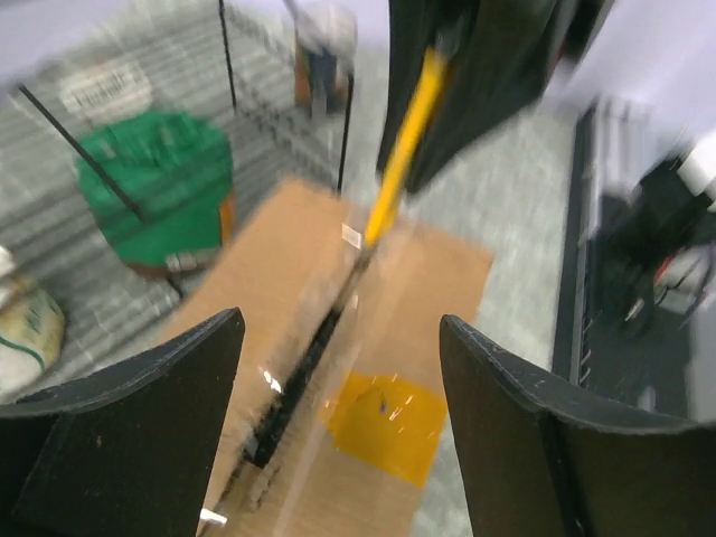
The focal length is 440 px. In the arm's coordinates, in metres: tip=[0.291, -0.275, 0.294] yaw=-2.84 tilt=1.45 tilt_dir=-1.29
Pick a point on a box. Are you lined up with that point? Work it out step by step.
Box: pixel (347, 470)
Where the gripper would land if lowered vertically: (326, 400)
Gap right in the picture ≈ 0.012 m
Gap up in the picture ≈ -0.033 m
Picture right, in the arm's axes = (cos(yaw), sin(yaw)) = (cos(-2.84), sin(-2.84)) = (-0.955, -0.297)
Picture up, in the arm's axes = (-sin(yaw), cos(yaw)) = (0.297, -0.955)
Move = gap right × picture right + gap up × picture up = 0.012 × (-0.955, -0.297) + (-0.033) × (0.297, -0.955) = (-0.021, 0.028) m
Goal = tip + move = (0.291, -0.275) + (-0.021, 0.028) = (0.270, -0.247) m
Distance to move = √((-0.021)² + 0.028²) = 0.035 m
Lined up (within 0.02 m)? 0.035 ≥ 0.02, so no
